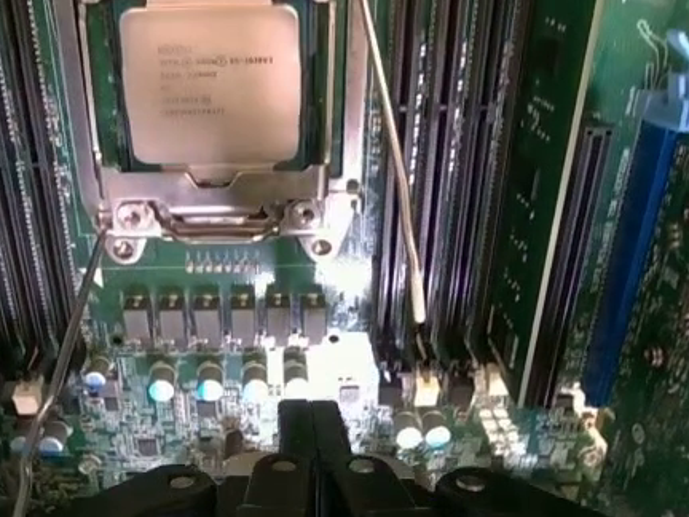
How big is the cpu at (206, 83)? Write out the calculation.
Real size ≈ 4.4 cm
Edge pixels: (122, 87), (301, 79)
Size in pixels = √((301 - 122)² + (87 - 79)²) = 179 px
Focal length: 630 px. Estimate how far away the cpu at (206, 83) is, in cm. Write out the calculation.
Distance from the camera = focal length · real size / size in pixels = 630 · 4.4 / 179 = 15.5 cm
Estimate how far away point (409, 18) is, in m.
0.152
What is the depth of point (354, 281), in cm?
18.5
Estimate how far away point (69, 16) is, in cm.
15.1
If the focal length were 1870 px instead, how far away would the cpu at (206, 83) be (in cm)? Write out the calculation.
Distance from the camera = focal length · real size / size in pixels = 1870 · 4.4 / 179 = 46.0 cm
